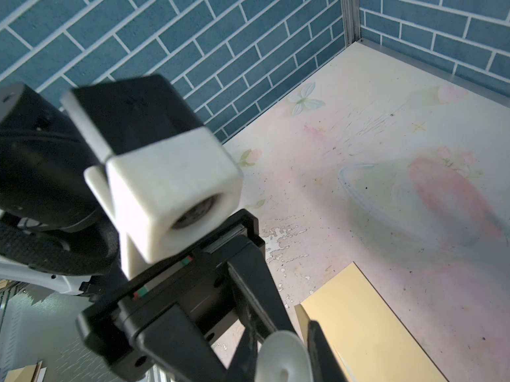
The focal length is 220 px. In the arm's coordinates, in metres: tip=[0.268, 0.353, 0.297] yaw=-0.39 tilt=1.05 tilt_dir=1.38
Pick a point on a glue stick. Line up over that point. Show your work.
Glue stick: pixel (283, 367)
Where the gripper would land: (277, 334)
Offset right in the image ≈ 0.006 m
Offset up in the image ≈ -0.010 m
Image right, in the arm's axes = (cos(yaw), sin(yaw)) = (cos(-0.39), sin(-0.39)) = (0.925, -0.380)
Image up, in the arm's axes = (-sin(yaw), cos(yaw)) = (0.380, 0.925)
Move = offset right × image right + offset up × image up = 0.006 × (0.925, -0.380) + (-0.010) × (0.380, 0.925) = (0.002, -0.012) m
Target = tip + move = (0.268, 0.353) + (0.002, -0.012) = (0.270, 0.341) m
Length of the move = √(0.002² + (-0.012)²) = 0.012 m
Lined up already (within 0.02 m)? 0.012 < 0.02, so yes
